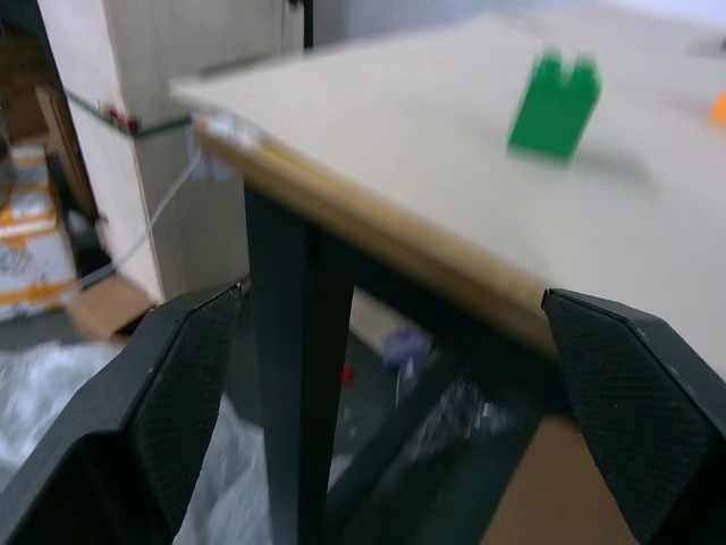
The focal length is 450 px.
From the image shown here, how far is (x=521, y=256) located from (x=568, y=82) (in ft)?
0.343

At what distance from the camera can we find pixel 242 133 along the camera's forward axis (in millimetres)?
238

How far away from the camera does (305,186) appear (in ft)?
0.704

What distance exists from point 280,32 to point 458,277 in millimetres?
887

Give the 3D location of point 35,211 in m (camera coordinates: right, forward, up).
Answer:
(-0.743, 1.001, 0.143)

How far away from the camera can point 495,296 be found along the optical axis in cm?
17.3

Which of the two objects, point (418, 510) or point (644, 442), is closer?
point (644, 442)

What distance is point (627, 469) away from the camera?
7.3 centimetres

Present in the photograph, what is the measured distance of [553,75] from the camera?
0.730ft

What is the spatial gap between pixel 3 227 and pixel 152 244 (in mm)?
346

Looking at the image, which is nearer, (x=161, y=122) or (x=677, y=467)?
(x=677, y=467)

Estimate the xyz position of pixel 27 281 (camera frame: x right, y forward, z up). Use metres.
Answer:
(-0.804, 1.058, -0.016)

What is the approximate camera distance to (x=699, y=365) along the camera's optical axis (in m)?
0.068

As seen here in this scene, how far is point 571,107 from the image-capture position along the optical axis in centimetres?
22.1

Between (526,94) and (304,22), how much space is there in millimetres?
835

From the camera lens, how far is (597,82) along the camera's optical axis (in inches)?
8.51

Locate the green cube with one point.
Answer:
(555,105)

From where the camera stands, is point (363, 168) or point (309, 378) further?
point (309, 378)
